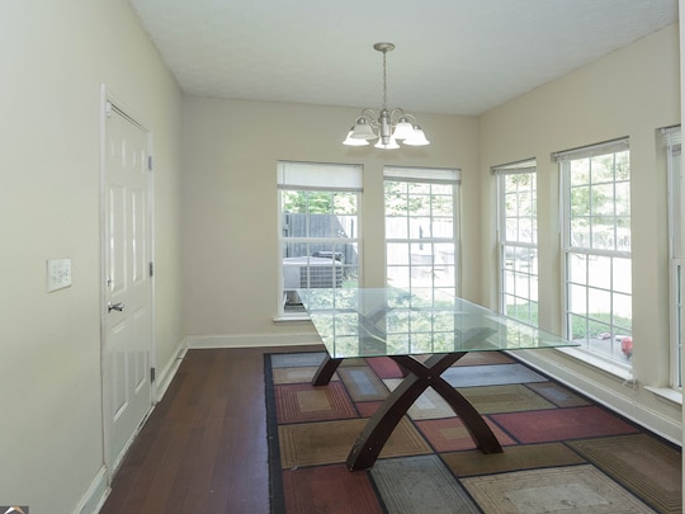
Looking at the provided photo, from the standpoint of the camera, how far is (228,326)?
4.82 metres

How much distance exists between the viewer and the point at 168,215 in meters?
3.97

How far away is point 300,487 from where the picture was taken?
2249mm

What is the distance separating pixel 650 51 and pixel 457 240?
2740mm

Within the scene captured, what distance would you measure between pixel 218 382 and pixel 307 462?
1.52m

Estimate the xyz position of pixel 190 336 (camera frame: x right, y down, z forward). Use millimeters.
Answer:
(-1556, 823, 4724)

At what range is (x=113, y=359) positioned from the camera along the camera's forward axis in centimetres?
247

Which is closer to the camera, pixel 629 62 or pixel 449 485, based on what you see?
pixel 449 485

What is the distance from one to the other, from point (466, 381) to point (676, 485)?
5.64 feet

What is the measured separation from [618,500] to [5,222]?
2.74m

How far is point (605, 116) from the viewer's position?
334 cm

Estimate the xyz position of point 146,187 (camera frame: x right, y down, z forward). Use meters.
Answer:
(-1.37, -0.49, 3.23)

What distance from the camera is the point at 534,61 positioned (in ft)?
11.6

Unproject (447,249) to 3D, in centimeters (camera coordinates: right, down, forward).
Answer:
(124, -9, 535)

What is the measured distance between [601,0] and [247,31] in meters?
2.17

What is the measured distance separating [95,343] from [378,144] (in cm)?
207

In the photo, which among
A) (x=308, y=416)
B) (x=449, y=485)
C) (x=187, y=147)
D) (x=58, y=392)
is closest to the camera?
(x=58, y=392)

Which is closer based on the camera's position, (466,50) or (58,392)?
(58,392)

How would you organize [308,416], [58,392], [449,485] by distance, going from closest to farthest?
[58,392], [449,485], [308,416]

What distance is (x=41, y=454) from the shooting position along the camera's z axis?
5.39ft

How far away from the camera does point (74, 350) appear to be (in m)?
1.94

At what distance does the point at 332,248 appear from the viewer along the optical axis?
5056mm

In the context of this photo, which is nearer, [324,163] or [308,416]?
[308,416]
